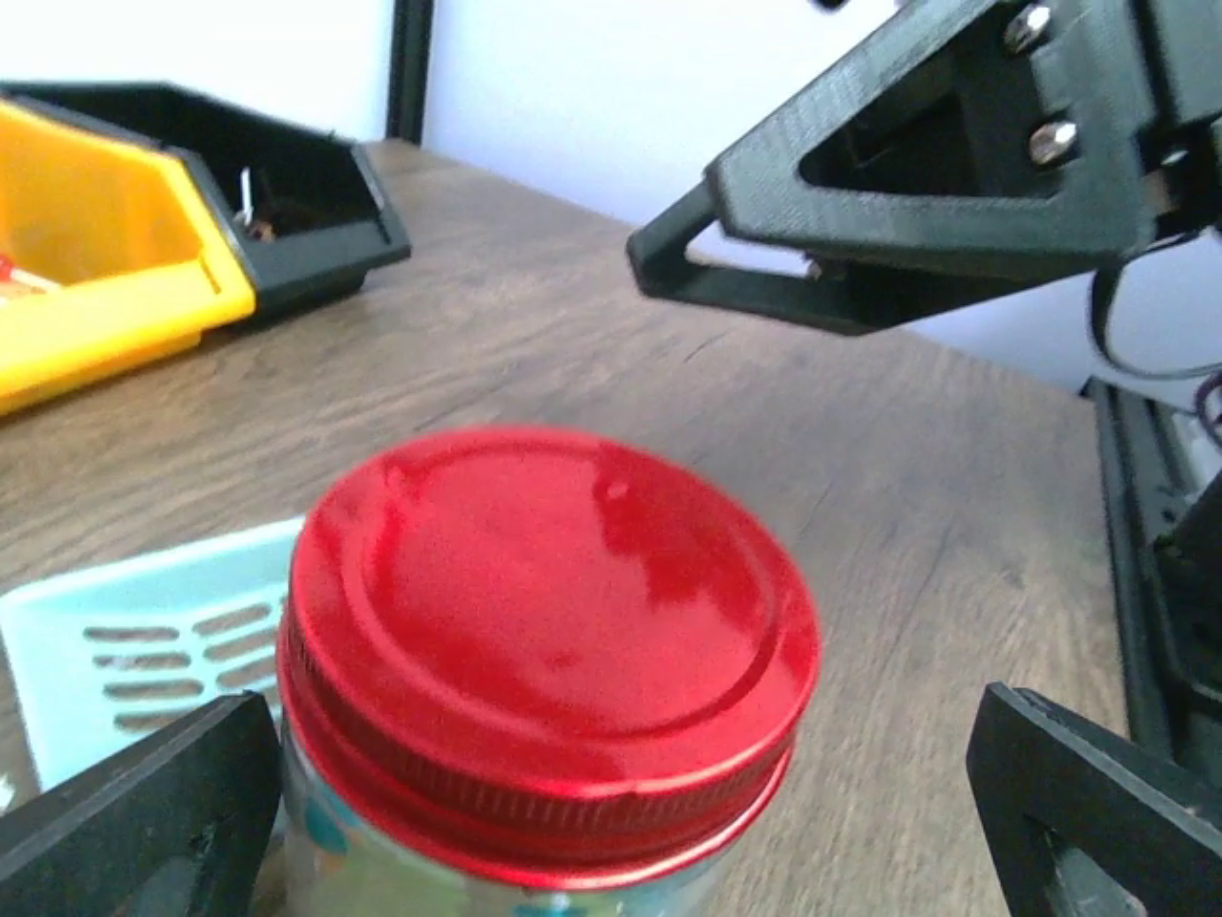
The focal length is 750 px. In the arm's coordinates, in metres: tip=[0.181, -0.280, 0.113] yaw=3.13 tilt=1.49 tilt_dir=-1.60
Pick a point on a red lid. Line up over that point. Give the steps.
Red lid: pixel (548, 648)
Spot straight below the gripper: (623, 737)
Offset right in the picture ~ -0.013 m
Offset up in the picture ~ -0.006 m (as if seen from straight overhead; perspective puts the point's pixel above the landing spot)
Picture right, in the arm's axes = (cos(yaw), sin(yaw)) = (cos(3.13), sin(3.13)) = (-1.000, 0.012)
Picture up, in the arm's axes = (-sin(yaw), cos(yaw)) = (-0.012, -1.000)
Move = offset right * picture right + offset up * picture up = -0.013 * (-1.000, 0.012) + (-0.006) * (-0.012, -1.000) = (0.013, 0.006) m
New position = tip + move = (0.181, -0.280) + (0.013, 0.006) = (0.194, -0.274) m
Length of the move = sqrt(0.013**2 + 0.006**2) = 0.014 m
Lined up before the move (within 0.02 m)? 0.014 < 0.02, so yes
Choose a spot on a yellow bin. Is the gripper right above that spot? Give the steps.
Yellow bin: pixel (104, 218)
Spot straight below the gripper: (623, 737)
Offset right in the picture ~ -0.228 m
Offset up in the picture ~ 0.279 m
Picture right, in the arm's axes = (cos(yaw), sin(yaw)) = (cos(3.13), sin(3.13)) = (-1.000, 0.012)
Picture up, in the arm's axes = (-sin(yaw), cos(yaw)) = (-0.012, -1.000)
Move = offset right * picture right + offset up * picture up = -0.228 * (-1.000, 0.012) + 0.279 * (-0.012, -1.000) = (0.225, -0.282) m
New position = tip + move = (0.181, -0.280) + (0.225, -0.282) = (0.406, -0.562) m
Length of the move = sqrt(0.225**2 + (-0.282)**2) = 0.361 m
Lined up (within 0.02 m)? 0.361 >= 0.02, so no
